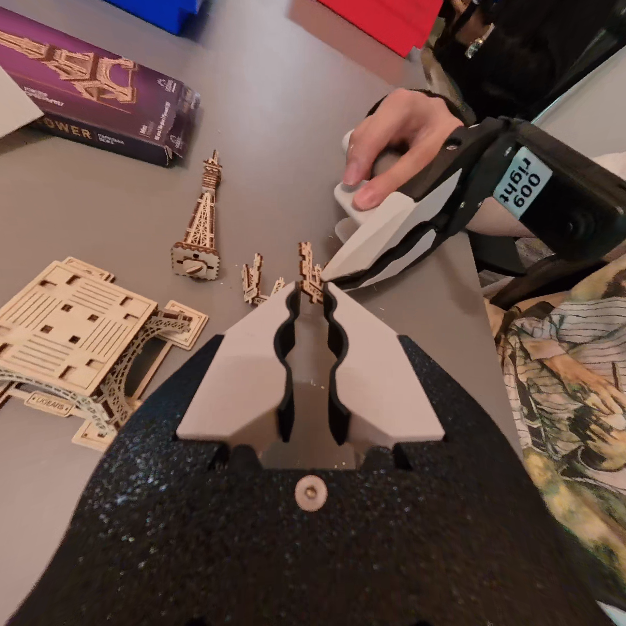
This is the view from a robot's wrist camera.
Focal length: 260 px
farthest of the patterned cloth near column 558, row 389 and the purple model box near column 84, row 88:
patterned cloth
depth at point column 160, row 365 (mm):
150
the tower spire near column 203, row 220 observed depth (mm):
179
